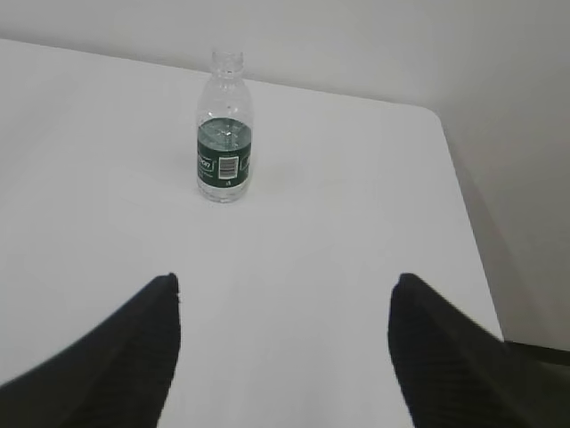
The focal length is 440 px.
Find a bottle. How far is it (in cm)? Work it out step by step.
Location: (224, 115)
Endpoints: (197, 126), (252, 126)
Apparent size = 252 − 197 = 55 px
Real size ≈ 5.7 cm
Depth = focal length × real size ÷ apparent size = 440 × 5.7 ÷ 55 = 45.6 cm
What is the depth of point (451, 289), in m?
0.457
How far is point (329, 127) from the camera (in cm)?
65.0
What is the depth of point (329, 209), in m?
0.523
